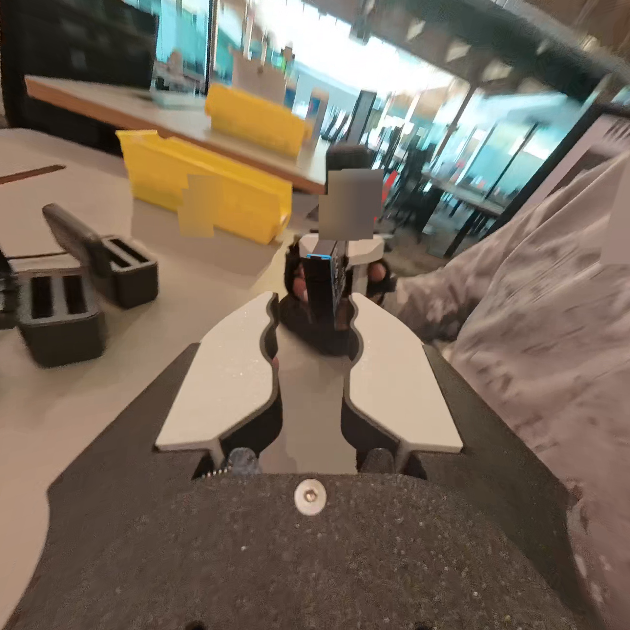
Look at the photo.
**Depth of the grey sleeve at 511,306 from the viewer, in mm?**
The depth is 280 mm.

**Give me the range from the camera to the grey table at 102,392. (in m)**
It's 0.217 m away.

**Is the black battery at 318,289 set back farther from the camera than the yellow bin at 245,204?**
no

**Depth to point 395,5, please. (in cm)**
368.8 cm, roughly.

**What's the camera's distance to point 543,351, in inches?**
That's 9.3 in.

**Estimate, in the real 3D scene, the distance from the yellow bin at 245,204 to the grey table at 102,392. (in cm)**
That's roughly 36.9 cm.

